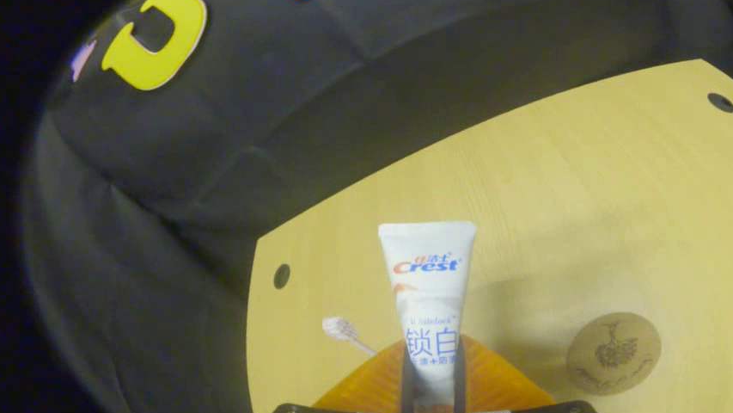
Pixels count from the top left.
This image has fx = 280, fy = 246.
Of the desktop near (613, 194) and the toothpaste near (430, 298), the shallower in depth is the toothpaste.
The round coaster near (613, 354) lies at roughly 5.1 inches from the camera.
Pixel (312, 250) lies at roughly 19.2 inches from the camera.
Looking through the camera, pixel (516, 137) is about 13.9 inches away.
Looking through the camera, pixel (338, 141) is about 19.8 inches away.
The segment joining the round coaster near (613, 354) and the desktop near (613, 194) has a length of 7.8 inches.
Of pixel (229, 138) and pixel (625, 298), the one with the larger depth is pixel (229, 138).
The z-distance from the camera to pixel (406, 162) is 18.7 inches.
